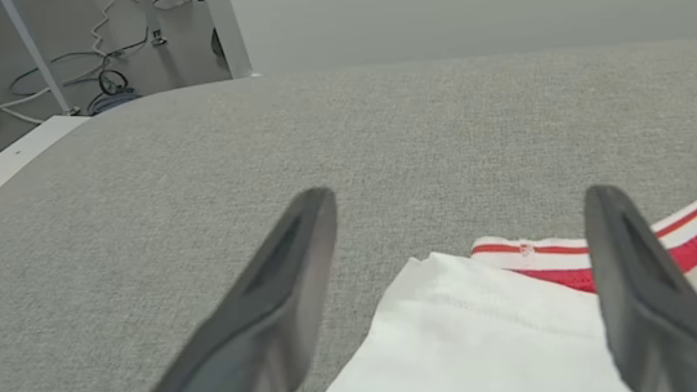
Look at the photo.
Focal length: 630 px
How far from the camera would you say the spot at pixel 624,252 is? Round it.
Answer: Depth: 8 centimeters.
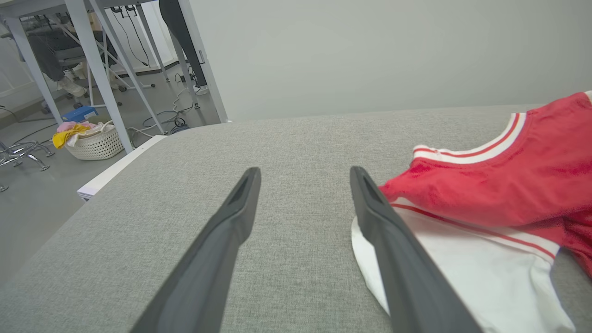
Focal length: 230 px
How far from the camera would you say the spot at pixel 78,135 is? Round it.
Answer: Depth: 102 centimeters.
